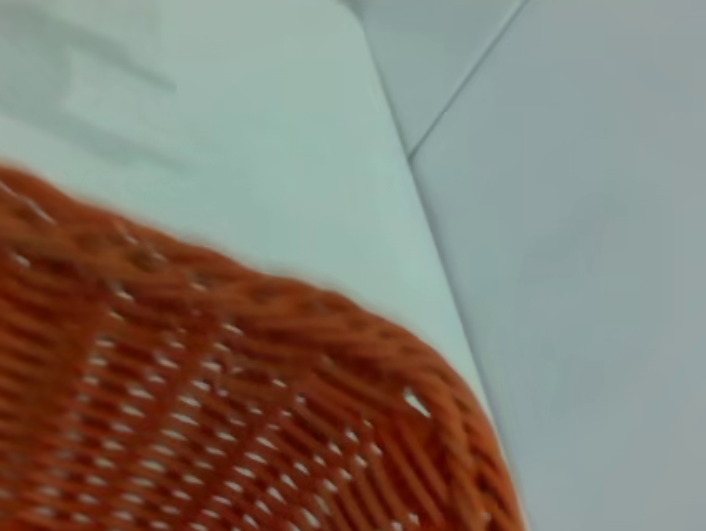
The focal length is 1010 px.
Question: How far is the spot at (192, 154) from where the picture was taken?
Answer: Approximately 44.3 cm

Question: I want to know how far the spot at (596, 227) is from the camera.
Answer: Approximately 39.9 cm

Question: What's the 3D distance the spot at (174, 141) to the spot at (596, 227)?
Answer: Approximately 18.3 cm

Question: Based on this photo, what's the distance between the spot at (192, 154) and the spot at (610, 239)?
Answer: Approximately 18.0 cm

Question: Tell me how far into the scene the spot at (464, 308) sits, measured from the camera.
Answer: Approximately 46.0 cm

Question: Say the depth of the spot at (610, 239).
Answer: Approximately 39.1 cm

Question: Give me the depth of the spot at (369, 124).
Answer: Approximately 56.1 cm

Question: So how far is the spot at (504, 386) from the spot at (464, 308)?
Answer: Approximately 5.4 cm

